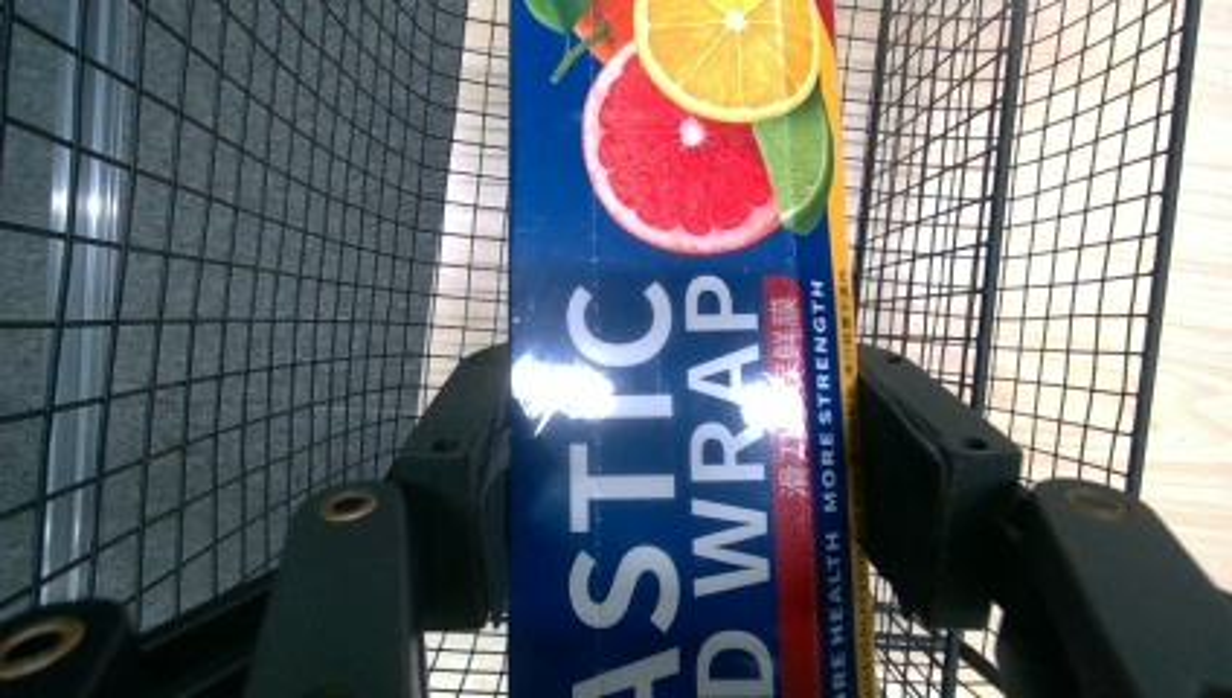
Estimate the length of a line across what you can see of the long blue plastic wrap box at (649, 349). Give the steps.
Real span ≈ 4.0 cm
Edges: (508, 353), (851, 344)
Span in the image = √((851 − 508)² + (353 − 344)²) = 343 px
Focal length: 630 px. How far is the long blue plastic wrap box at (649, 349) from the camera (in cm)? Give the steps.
Depth = focal length × real span ÷ span in the image = 630 × 4.0 ÷ 343 = 7.3 cm
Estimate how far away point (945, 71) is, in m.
0.304
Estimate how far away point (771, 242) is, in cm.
7.3
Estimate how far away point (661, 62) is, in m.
0.075
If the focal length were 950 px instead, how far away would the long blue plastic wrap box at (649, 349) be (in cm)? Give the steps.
Depth = focal length × real span ÷ span in the image = 950 × 4.0 ÷ 343 = 11.1 cm
